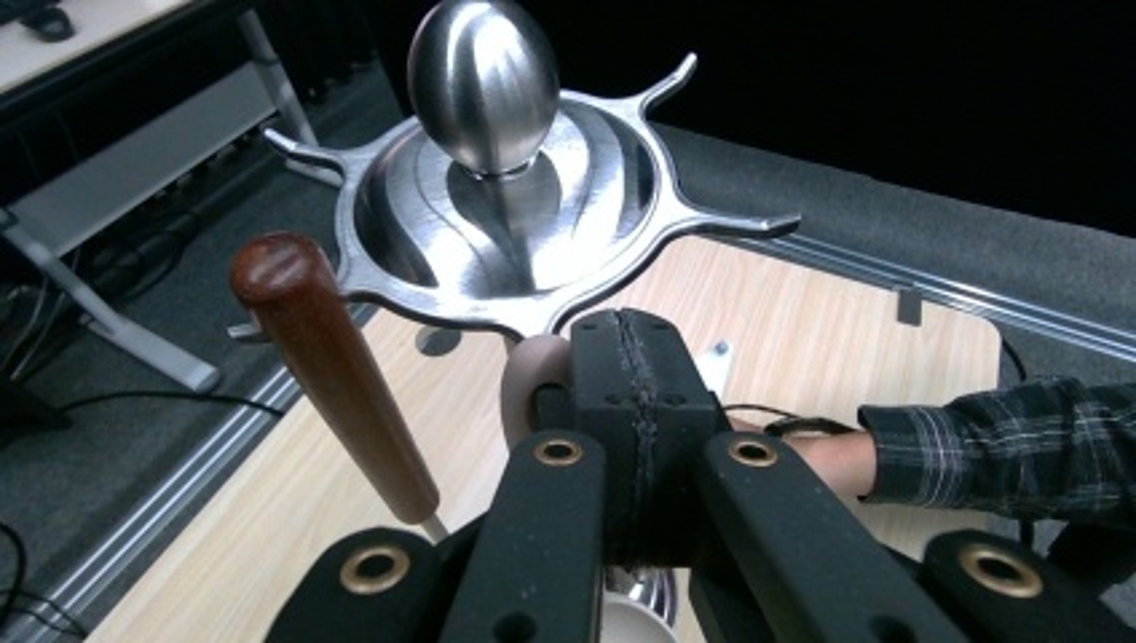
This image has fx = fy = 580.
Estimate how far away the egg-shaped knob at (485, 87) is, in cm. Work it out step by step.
Physical size ~ 3.2 cm
Opposite edges: (408, 87), (558, 87)
Size in pixels = 558 - 408 = 150 px
Distance = focal length * physical size / size in pixels = 580 * 3.2 / 150 = 12.4 cm
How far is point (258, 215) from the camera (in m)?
1.87
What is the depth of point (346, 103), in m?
2.29
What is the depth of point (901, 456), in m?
0.39
